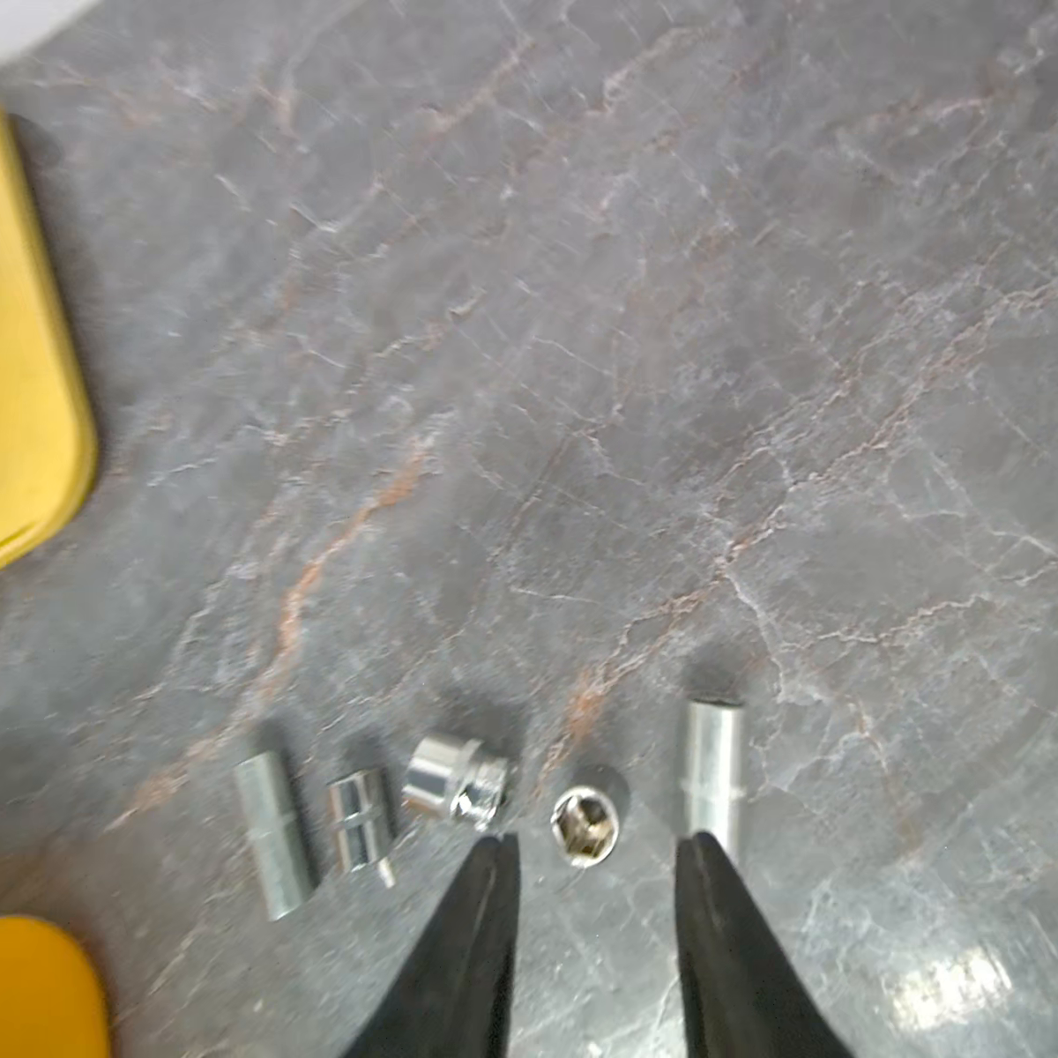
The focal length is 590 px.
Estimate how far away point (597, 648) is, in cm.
19.5
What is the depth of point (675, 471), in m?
0.198
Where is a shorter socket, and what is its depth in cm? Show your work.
Location: (457, 777)
Edge pixels: (409, 764), (506, 793)
Size in pixels = sqrt((506 - 409)**2 + (793 - 764)**2) = 101 px
Real size ~ 3.1 cm
Distance = focal length * real size / size in pixels = 590 * 3.1 / 101 = 18.1 cm
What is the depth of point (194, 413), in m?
0.236
